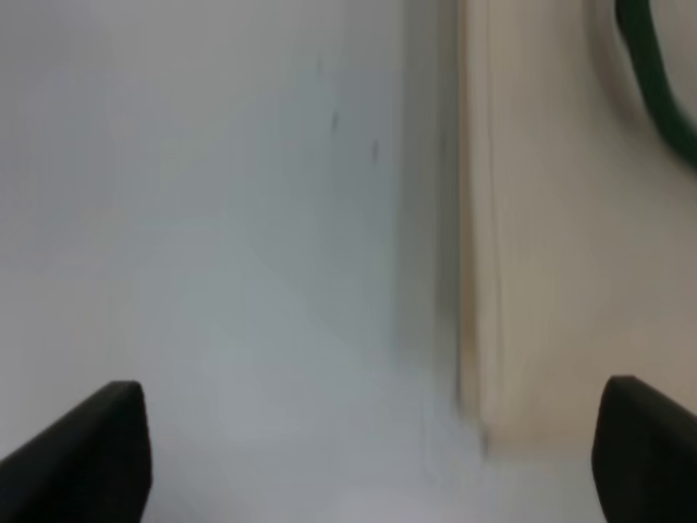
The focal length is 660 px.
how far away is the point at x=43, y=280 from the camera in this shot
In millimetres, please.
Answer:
332
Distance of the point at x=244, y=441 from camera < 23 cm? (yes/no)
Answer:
no
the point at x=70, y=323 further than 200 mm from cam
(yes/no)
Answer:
yes
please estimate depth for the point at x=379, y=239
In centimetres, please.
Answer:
32.8
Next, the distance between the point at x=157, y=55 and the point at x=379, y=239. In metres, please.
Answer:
0.140
